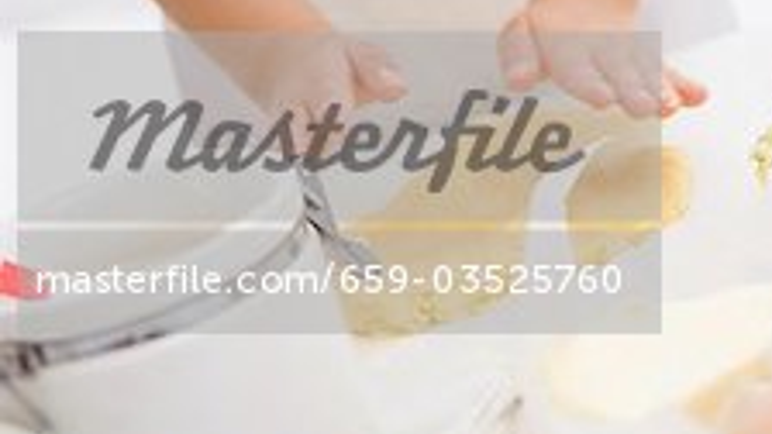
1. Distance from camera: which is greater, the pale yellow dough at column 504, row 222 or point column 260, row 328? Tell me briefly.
The farther one is the pale yellow dough at column 504, row 222.
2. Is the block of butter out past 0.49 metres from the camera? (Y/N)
Y.
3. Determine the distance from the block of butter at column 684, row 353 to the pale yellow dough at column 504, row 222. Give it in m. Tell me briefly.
Looks like 0.19 metres.
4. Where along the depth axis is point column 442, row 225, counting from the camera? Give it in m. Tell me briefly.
1.41 metres from the camera.
